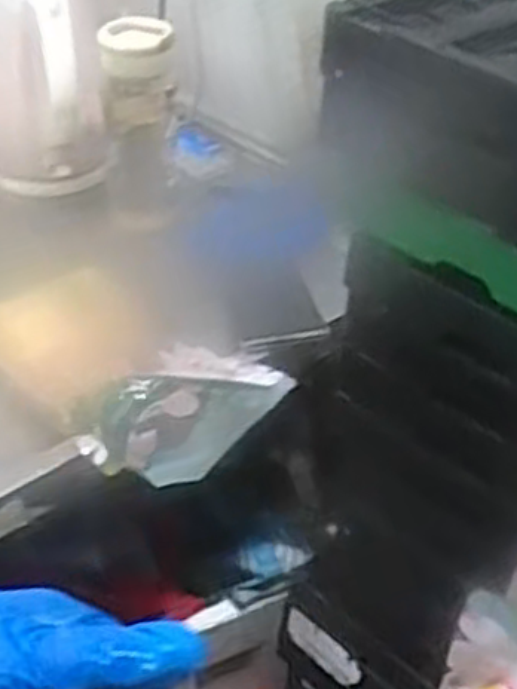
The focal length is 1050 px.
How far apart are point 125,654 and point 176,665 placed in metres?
0.016

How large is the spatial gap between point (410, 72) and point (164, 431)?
36.5 centimetres

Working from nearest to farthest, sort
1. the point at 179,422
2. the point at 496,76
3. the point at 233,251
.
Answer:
the point at 496,76 → the point at 179,422 → the point at 233,251

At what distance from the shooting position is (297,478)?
1.210 metres

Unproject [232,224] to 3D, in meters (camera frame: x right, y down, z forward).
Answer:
(-0.029, -0.126, 1.123)

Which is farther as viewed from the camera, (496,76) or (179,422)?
(179,422)

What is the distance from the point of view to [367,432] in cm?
70.4

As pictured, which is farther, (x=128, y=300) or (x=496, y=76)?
(x=128, y=300)

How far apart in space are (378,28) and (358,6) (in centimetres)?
3.0

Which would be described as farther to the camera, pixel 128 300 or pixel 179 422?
pixel 128 300

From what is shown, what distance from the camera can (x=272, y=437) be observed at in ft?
3.914

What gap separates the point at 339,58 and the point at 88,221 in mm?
618

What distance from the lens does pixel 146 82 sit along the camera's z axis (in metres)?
1.045

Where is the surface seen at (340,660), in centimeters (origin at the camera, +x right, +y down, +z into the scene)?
(6.3, 24.6, 81.1)

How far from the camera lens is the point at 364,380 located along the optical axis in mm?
676

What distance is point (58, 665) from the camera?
0.309 meters

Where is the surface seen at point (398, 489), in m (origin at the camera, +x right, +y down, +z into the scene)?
(0.093, 0.098, 0.708)

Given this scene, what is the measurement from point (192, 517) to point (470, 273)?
0.678 meters

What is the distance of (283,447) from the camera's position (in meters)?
1.200

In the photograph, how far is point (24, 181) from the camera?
1.191 meters

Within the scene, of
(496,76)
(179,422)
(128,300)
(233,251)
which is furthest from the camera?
(233,251)

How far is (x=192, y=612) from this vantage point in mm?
1154

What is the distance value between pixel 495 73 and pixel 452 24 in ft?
0.270
